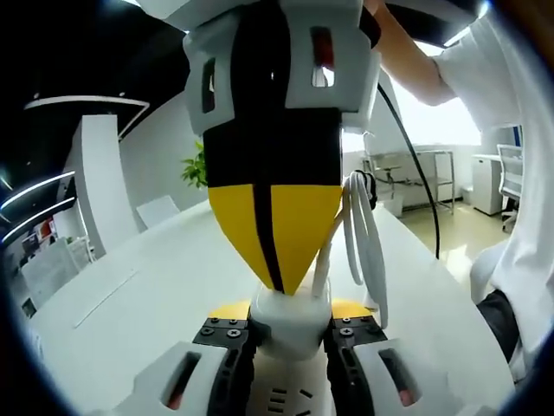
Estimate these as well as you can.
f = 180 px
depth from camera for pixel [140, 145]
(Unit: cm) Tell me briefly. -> Estimated at 227.5 cm.
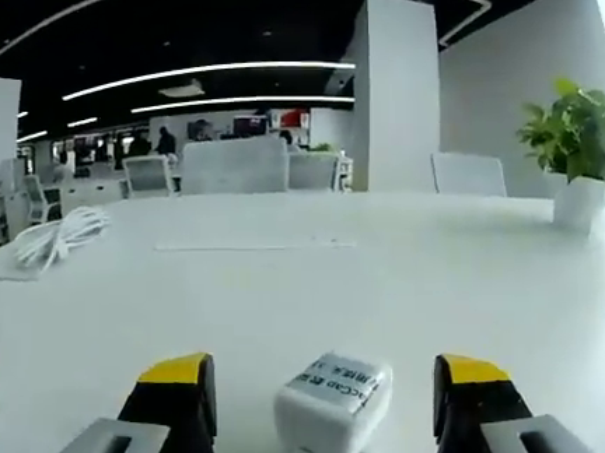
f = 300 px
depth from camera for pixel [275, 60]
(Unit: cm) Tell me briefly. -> Estimated at 413.0 cm.
